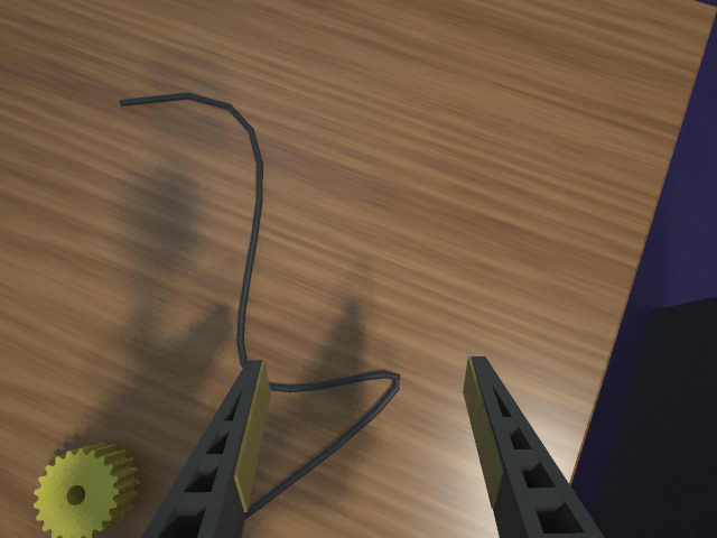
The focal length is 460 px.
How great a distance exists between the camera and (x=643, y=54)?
275 mm

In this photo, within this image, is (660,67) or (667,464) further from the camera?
(667,464)

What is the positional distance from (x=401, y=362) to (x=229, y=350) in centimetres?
9.4

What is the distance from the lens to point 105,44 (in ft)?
0.965

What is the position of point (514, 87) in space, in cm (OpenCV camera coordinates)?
(9.4, -10.9, 27.4)

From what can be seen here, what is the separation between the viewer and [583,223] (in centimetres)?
25.5

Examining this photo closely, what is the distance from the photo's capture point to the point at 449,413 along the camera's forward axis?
0.778 ft

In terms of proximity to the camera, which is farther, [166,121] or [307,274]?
[166,121]

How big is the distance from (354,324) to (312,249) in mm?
49

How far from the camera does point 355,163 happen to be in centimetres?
26.9

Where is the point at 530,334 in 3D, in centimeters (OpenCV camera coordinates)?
(9.2, 3.5, 24.4)

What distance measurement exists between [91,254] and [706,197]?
1.045 metres

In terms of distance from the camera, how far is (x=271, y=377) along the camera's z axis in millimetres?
245

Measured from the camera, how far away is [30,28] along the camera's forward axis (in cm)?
29.9

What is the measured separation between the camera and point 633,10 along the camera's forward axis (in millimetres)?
282

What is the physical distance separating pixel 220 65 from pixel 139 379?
0.195 metres

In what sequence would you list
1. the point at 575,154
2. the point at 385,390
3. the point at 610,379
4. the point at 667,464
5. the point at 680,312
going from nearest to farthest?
the point at 385,390
the point at 575,154
the point at 667,464
the point at 680,312
the point at 610,379
